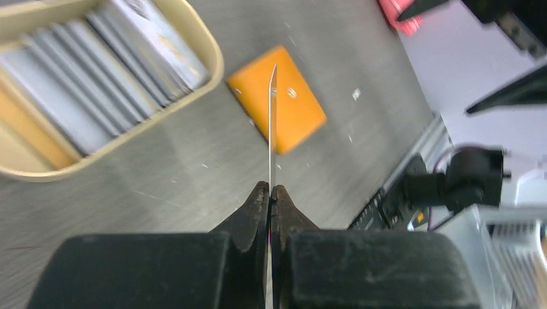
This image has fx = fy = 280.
1. Is the horizontal gap from the oval tan tray at x=31, y=15 to the right edge bigger than half the image width?
Yes
2. If only the left half of the picture were blacked out, would the grey-white credit card at x=50, y=96 be mostly blacked out too?
Yes
3. If I flick the grey-white credit card at x=50, y=96 sideways toward whichever left-or-right border of the image is farthest, does it go left or right?
Right
